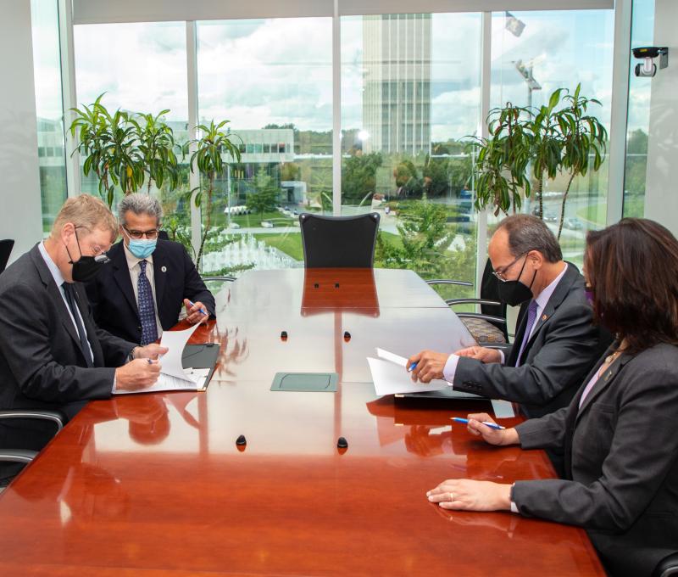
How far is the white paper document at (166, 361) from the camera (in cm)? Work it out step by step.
Edge pixels: (114, 383), (204, 383)
Physical size ~ 32.6 cm
Size in the image = 204 - 114 = 90 px
Focal length ~ 690 px
Distance from the camera = focal length * physical size / size in the image = 690 * 32.6 / 90 = 249.9 cm
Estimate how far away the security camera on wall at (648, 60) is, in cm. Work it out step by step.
Edge pixels: (632, 55), (668, 55)
Physical size ~ 31.1 cm
Size in the image = 668 - 632 = 36 px
Distance from the camera = focal length * physical size / size in the image = 690 * 31.1 / 36 = 596.1 cm
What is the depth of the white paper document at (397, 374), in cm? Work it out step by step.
Edge pixels: (375, 391), (449, 383)
Physical size ~ 26.1 cm
Size in the image = sqrt((449 - 375)**2 + (391 - 383)**2) = 74 px
Distance from the camera = focal length * physical size / size in the image = 690 * 26.1 / 74 = 243.4 cm
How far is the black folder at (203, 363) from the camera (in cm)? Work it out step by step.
Edge pixels: (202, 343), (202, 390)
Physical size ~ 19.3 cm
Size in the image = 390 - 343 = 47 px
Distance from the camera = focal length * physical size / size in the image = 690 * 19.3 / 47 = 283.3 cm
